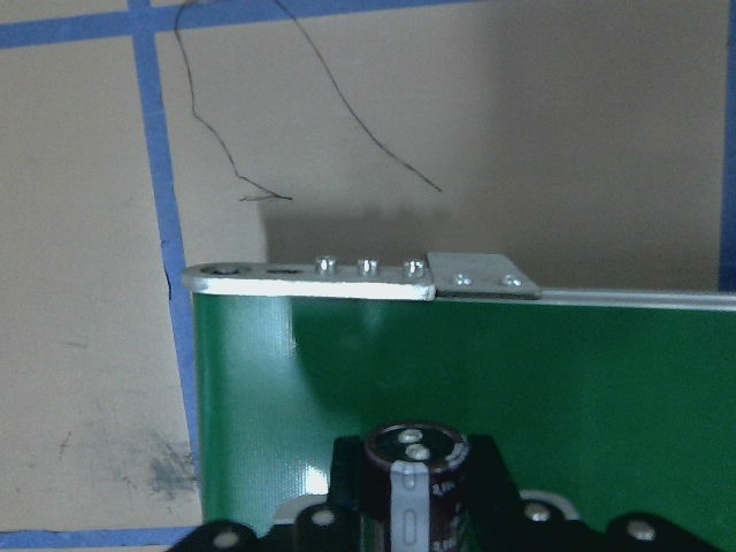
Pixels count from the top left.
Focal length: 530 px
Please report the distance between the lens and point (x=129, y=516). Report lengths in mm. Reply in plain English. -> The camera is separated from point (x=129, y=516) by 270 millimetres.
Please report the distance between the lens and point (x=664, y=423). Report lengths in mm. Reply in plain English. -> The camera is separated from point (x=664, y=423) by 172 millimetres.
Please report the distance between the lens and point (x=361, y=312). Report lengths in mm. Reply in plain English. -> The camera is separated from point (x=361, y=312) by 169 millimetres.
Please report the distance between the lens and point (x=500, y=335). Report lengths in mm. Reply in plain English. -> The camera is separated from point (x=500, y=335) by 169 millimetres.
